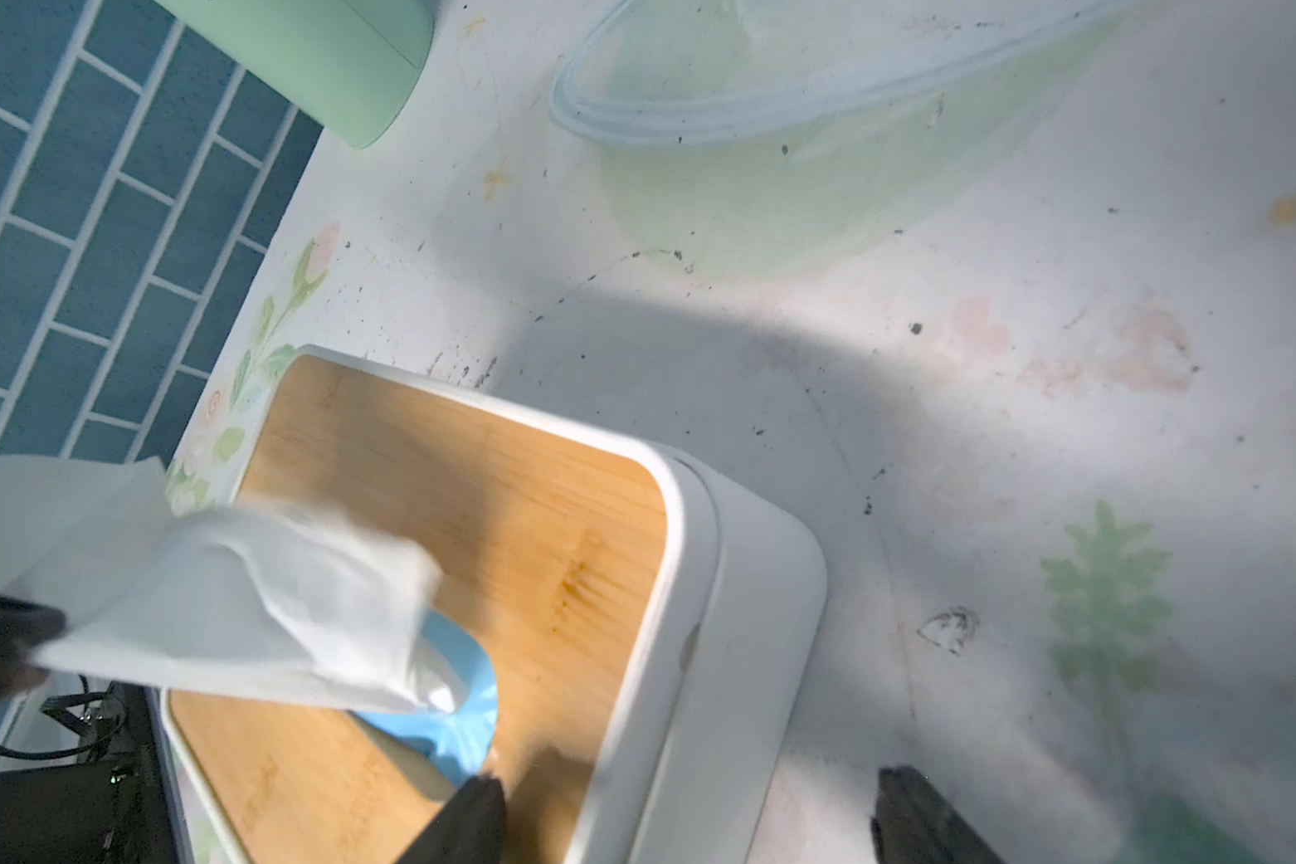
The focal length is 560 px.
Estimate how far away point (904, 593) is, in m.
0.139
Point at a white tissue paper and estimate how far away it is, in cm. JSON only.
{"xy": [267, 602], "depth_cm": 10.4}
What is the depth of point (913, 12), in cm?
17.7
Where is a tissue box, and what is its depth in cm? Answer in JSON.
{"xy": [632, 585], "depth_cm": 9.2}
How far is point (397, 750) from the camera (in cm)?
11.3
